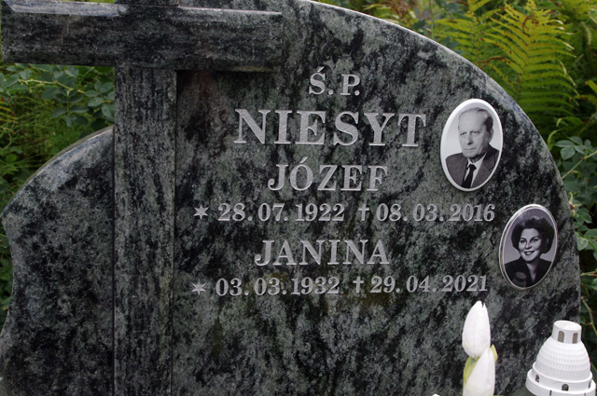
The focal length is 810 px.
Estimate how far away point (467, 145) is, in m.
1.06
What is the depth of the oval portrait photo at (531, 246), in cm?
111.5
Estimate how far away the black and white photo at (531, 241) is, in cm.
111.5
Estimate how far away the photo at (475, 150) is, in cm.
106.3
